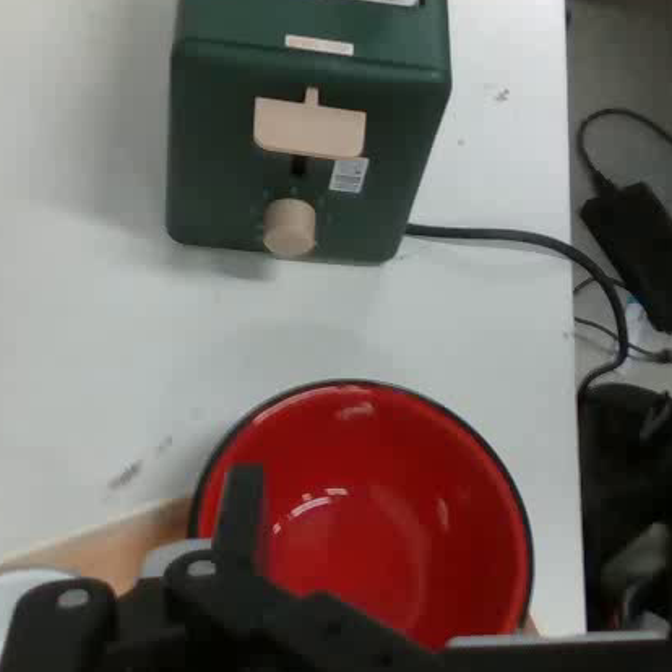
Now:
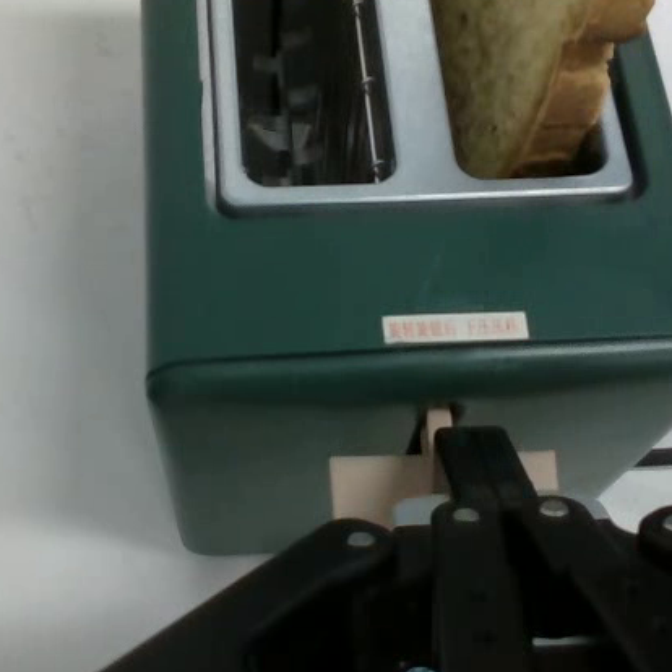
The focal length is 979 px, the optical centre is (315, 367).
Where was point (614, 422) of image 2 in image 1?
[398, 125]
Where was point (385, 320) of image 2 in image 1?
[287, 36]
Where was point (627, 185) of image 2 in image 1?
[413, 3]
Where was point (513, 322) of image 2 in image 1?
[347, 47]
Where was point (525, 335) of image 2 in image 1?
[351, 53]
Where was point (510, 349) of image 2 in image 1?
[344, 59]
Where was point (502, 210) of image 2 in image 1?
[351, 2]
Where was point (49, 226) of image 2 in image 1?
[103, 58]
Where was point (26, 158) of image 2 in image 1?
[93, 17]
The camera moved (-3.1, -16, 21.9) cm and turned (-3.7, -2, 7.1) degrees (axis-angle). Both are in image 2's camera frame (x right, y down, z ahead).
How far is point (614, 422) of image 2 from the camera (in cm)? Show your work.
In image 1: (398, 125)
Lens distortion: small
Corrected for the turn = (398, 125) rotated by (3.7, 2, -7.1) degrees = (399, 45)
Parallax in y = 45 − 422 = -377 px
Pixels from centre = 45 − 367 = -322 px
Depth = (focal length × move down − pixels from centre × move ahead) ÷ parallax = (979 × (-16) − (-322) × 21.9) ÷ (-377) = (-15664 − (-7051.8)) ÷ (-377) = -8612.2 ÷ (-377) = 22.8 cm
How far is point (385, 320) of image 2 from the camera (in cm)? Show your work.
In image 1: (287, 36)
Lens distortion: small
Corrected for the turn = (287, 36) rotated by (3.7, 2, -7.1) degrees = (275, -31)
Parallax in y = -31 − 320 = -351 px
Pixels from centre = -31 − 367 = -398 px
Depth = (focal length × move down − pixels from centre × move ahead) ÷ parallax = (979 × (-16) − (-398) × 21.9) ÷ (-351) = (-15664 − (-8716.2)) ÷ (-351) = -6947.8 ÷ (-351) = 19.8 cm
